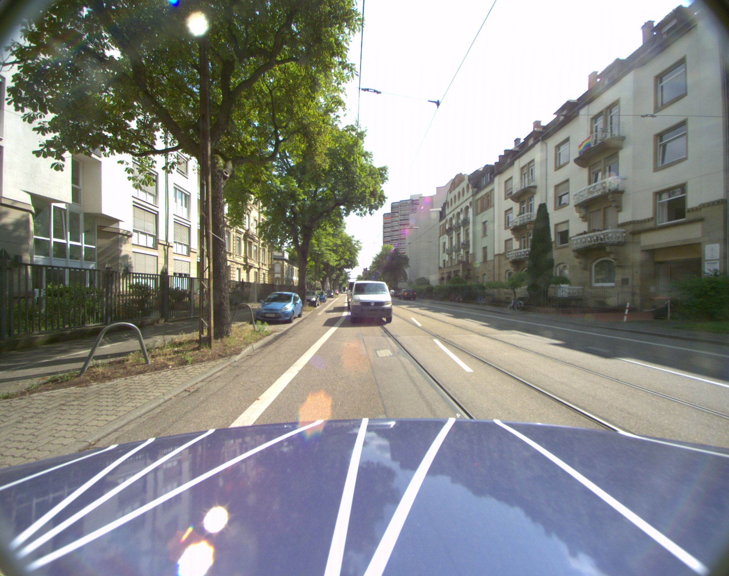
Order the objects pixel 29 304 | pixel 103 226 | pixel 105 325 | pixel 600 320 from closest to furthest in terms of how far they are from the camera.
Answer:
pixel 29 304 < pixel 105 325 < pixel 600 320 < pixel 103 226

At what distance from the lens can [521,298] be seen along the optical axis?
886 inches

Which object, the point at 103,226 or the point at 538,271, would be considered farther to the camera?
the point at 538,271

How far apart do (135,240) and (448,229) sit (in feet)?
136

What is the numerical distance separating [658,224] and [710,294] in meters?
5.99

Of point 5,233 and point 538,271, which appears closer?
point 5,233

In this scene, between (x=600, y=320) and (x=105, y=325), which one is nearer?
(x=105, y=325)

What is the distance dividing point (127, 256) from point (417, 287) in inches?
1532

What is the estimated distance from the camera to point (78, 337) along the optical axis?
23.4 feet

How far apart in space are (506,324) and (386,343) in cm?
789

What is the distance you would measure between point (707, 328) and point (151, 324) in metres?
21.2

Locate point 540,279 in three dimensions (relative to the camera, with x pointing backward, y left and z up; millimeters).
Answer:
(-17336, -11860, 767)

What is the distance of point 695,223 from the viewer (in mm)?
13336

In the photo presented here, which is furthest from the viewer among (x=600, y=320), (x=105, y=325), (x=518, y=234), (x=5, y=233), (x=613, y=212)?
(x=518, y=234)

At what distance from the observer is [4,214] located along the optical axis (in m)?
10.0

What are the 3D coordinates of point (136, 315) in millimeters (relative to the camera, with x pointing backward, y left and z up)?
(-9487, 8501, -910)

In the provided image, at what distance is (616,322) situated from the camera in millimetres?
12697

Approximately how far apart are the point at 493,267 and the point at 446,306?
11.6 metres

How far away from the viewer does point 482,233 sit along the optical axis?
3538cm

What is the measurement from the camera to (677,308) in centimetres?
1190

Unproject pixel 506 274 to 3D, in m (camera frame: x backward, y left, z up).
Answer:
(-30.31, -16.60, 1.96)

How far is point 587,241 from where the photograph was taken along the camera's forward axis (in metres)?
18.2

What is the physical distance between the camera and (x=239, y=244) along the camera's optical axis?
106 feet
